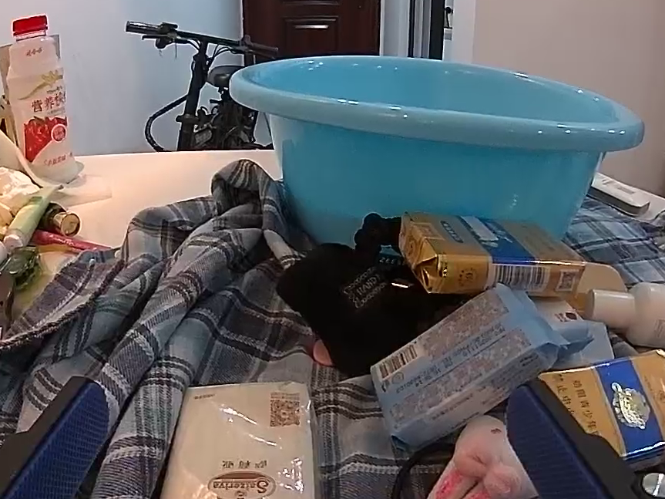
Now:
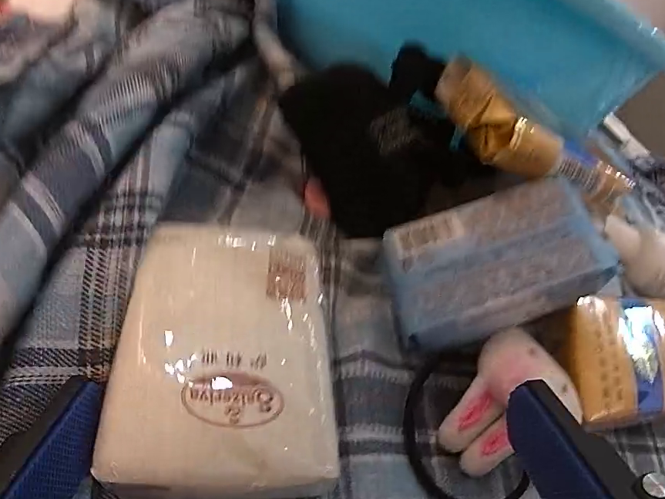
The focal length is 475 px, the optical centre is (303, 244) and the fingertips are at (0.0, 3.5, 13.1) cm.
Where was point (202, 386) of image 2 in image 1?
[221, 480]
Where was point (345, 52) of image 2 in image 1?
[334, 226]
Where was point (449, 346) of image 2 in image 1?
[432, 441]
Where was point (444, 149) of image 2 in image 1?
[409, 289]
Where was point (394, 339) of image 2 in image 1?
[389, 445]
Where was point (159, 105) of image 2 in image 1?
[187, 306]
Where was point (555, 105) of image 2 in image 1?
[509, 217]
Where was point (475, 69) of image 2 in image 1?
[414, 222]
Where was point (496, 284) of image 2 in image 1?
[448, 386]
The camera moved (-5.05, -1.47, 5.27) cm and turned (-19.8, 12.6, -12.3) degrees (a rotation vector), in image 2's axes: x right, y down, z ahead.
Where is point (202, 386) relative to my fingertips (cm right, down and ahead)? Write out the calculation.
Match in image 1: (221, 480)
Lens distortion: too large to triangulate
Estimated depth ≈ 10.4 cm
Right of the camera ≈ -2.3 cm
Down from the camera ≈ 3.3 cm
Offset = (right, down, depth) - fingertips = (-2.3, 3.3, 10.4) - (0.0, 3.5, 13.1) = (-2.3, -0.2, -2.7) cm
Between the fingers? maybe
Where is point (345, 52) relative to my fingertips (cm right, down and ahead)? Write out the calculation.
Match in image 1: (334, 226)
Lens distortion: small
Without the rotation = (334, 226) rotated by (19.8, -12.6, 12.3) degrees = (249, 48)
Parallax in x = 249 - 345 = -96 px
Pixels from centre = 249 - 303 = -54 px
Depth = (focal length · move right - pixels from centre · move ahead) / parallax = (475 · (-5.05) - (-54) · 5.27) / (-96) = (-2398.75 - (-284.58)) / (-96) = -2114.17 / (-96) = 22.0 cm
Right of the camera ≈ 2.1 cm
Down from the camera ≈ -9.5 cm
Offset = (right, down, depth) - fingertips = (2.1, -9.5, 22.0) - (0.0, 3.5, 13.1) = (2.1, -13.0, 8.9) cm
Between the fingers? no
